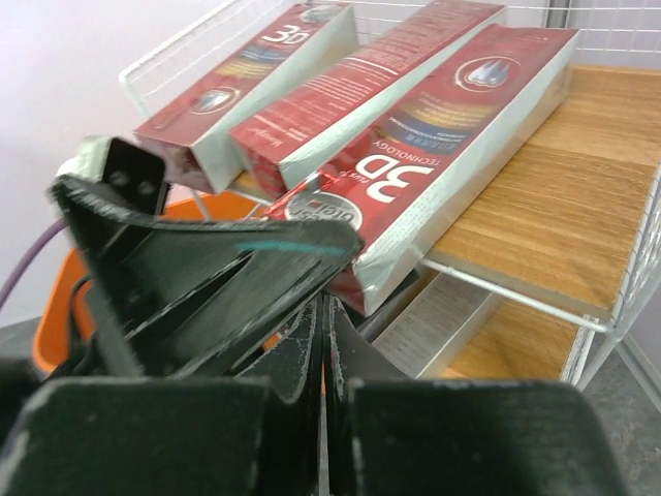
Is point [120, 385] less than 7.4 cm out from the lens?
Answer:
yes
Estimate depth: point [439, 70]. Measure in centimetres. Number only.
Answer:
23
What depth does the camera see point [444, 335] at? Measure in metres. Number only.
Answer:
0.30
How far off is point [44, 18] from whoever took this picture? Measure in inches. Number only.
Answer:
18
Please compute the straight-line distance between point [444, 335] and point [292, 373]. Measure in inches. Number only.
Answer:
10
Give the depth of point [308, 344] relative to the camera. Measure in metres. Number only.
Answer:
0.10
